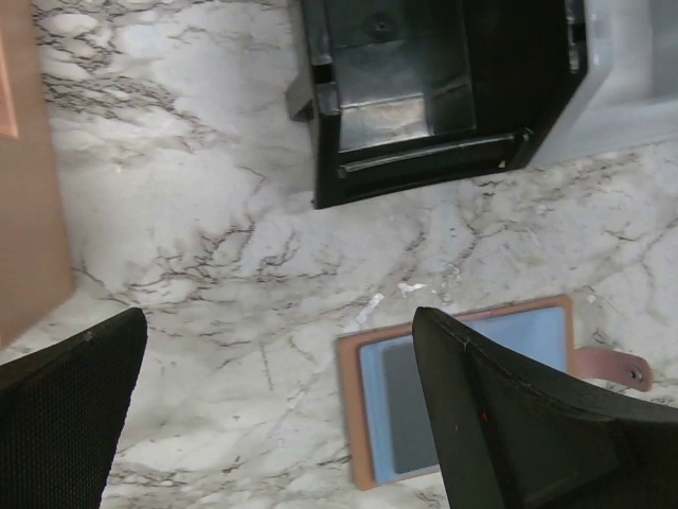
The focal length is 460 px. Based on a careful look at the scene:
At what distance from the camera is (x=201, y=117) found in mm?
243

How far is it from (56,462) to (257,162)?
19.1 cm

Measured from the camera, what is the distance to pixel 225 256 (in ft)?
0.845

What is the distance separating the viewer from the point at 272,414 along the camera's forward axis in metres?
0.280

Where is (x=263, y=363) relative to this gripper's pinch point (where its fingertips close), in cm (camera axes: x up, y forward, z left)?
(-4.5, 12.5, 2.6)

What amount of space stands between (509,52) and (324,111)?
11.8 centimetres

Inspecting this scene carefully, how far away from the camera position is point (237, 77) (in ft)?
0.801

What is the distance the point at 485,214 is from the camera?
292 mm

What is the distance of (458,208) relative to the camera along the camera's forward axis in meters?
0.287

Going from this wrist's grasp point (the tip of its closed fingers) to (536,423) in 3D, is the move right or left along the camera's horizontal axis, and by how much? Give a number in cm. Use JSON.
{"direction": "right", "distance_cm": 5.1}

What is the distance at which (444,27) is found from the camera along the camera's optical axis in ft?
0.872

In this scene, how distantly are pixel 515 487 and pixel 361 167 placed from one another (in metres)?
0.162

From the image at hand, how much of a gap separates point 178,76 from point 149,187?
0.060m

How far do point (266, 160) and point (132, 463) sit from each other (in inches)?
7.74

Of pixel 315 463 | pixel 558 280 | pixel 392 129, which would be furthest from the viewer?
pixel 558 280

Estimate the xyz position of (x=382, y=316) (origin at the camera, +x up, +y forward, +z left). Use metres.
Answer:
(-0.038, 0.287, -0.027)

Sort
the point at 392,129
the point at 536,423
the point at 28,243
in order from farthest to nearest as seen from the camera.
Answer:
1. the point at 392,129
2. the point at 28,243
3. the point at 536,423

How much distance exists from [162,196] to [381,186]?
0.387 ft

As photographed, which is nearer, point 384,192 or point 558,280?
point 384,192

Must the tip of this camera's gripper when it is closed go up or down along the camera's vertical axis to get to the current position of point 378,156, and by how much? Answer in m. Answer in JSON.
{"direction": "up", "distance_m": 0.067}

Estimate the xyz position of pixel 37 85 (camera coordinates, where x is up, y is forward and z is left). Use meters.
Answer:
(0.083, 0.214, 0.148)

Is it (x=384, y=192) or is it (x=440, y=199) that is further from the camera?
(x=440, y=199)

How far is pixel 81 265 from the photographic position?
0.239 meters

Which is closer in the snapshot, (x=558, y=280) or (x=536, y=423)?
(x=536, y=423)

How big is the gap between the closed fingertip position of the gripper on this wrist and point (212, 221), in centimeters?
12.3

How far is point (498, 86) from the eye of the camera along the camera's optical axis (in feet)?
0.838

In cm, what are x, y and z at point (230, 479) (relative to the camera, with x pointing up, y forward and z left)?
(-14.1, 28.0, 6.8)
